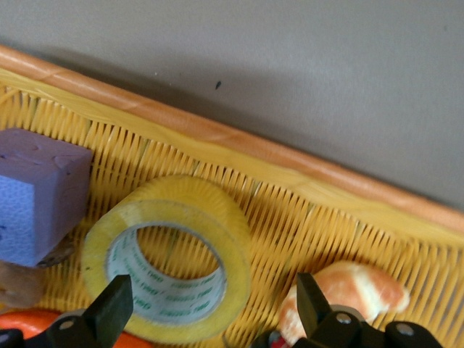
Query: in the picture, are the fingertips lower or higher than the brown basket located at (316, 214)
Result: Lower
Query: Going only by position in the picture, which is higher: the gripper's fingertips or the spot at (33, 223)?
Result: The spot at (33, 223)
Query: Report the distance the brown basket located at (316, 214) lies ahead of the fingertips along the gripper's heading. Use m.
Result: 0.046
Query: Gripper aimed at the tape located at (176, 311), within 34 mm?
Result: No
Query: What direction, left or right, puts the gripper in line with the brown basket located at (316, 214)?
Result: right
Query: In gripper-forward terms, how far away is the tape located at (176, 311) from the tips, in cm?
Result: 3.7
